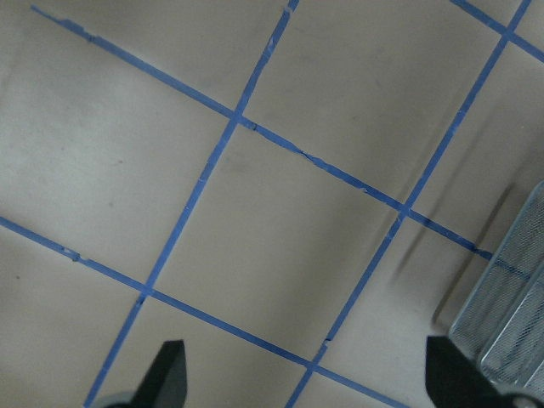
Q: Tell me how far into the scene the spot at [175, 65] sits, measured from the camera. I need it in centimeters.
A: 44.0 cm
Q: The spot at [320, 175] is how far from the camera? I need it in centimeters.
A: 47.2 cm
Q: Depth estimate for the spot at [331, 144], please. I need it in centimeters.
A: 46.7 cm
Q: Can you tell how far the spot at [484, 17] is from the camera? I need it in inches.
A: 17.9 in
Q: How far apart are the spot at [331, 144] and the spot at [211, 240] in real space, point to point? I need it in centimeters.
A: 18.4 cm
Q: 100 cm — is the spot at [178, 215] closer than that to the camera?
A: yes
